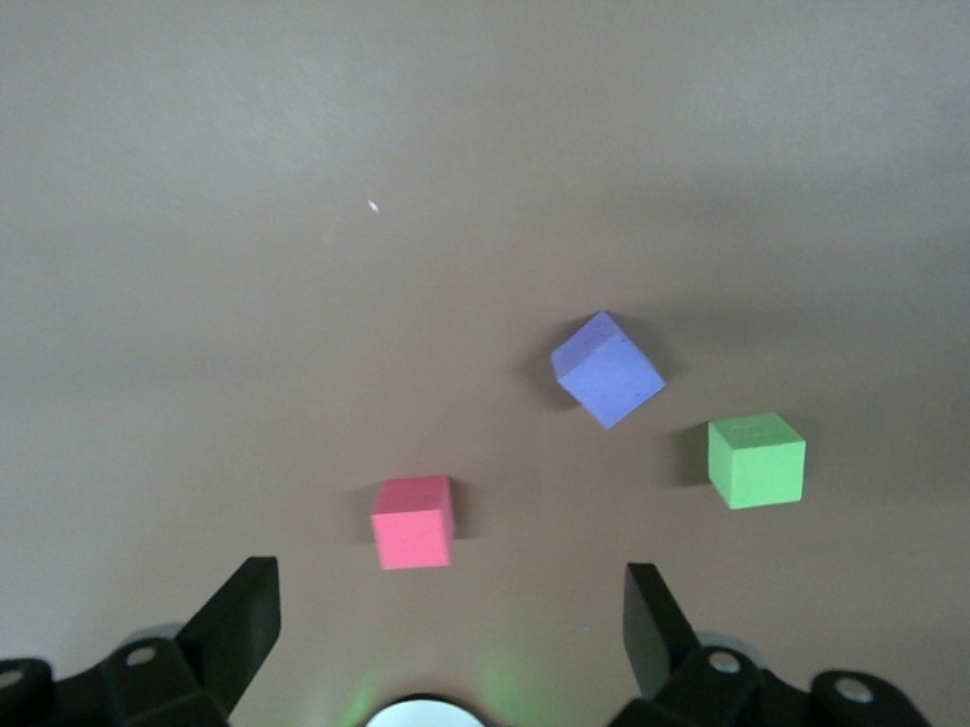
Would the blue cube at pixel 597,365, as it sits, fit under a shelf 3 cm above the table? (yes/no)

no

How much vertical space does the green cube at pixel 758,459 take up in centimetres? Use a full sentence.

As it sits, the green cube at pixel 758,459 is 6 cm tall.

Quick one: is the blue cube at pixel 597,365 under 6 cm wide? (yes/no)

no

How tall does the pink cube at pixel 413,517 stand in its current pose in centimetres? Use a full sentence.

As it sits, the pink cube at pixel 413,517 is 6 cm tall.

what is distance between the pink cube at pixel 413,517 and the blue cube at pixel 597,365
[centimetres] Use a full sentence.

Measured in 3D, the distance from the pink cube at pixel 413,517 to the blue cube at pixel 597,365 is 21 cm.

